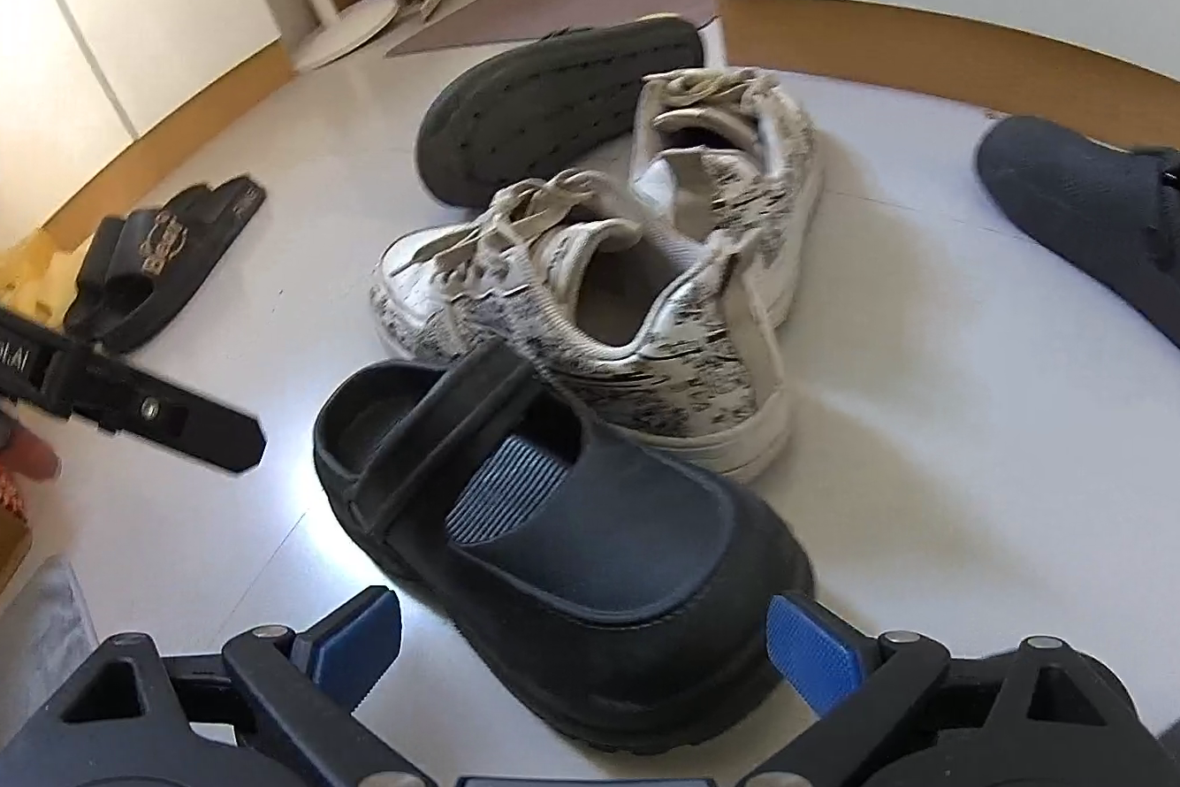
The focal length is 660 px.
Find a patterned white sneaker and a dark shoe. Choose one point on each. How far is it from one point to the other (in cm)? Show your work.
Patterned white sneaker: at (682, 312), depth ~ 24.4 cm
Dark shoe: at (608, 576), depth ~ 21.2 cm
Difference across the image ~ 9.7 cm
Depth difference = 24.4 - 21.2 = 3.2 cm
Distance = sqrt(difference across the image**2 + depth difference**2) = sqrt(9.7**2 + 3.2**2) = 10.2 cm
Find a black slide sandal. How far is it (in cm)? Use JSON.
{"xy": [147, 260], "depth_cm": 53.1}
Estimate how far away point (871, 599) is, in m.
0.26
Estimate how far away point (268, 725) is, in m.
0.07
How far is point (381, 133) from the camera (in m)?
0.70
